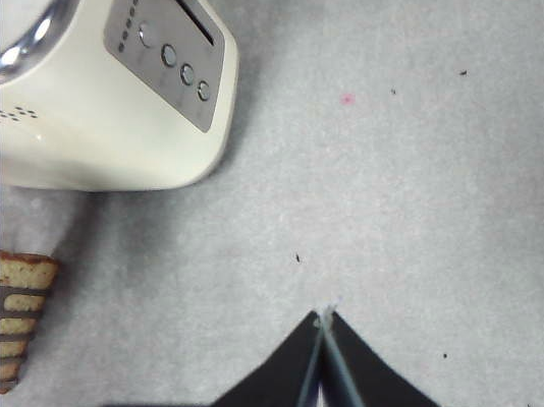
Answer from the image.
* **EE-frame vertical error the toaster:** up: 6 cm
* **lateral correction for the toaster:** left
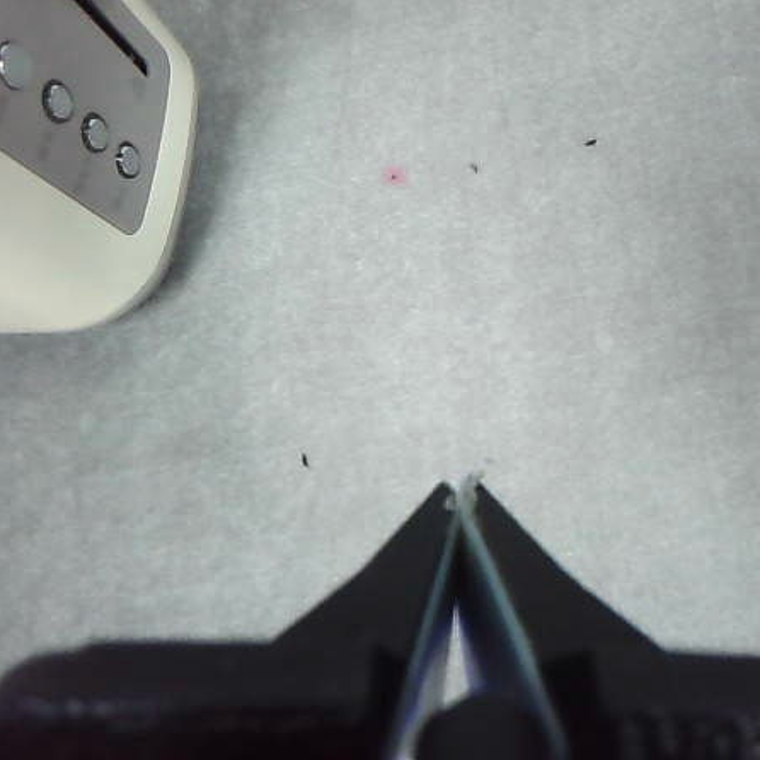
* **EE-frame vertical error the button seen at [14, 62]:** up: 7 cm
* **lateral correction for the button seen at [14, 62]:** left
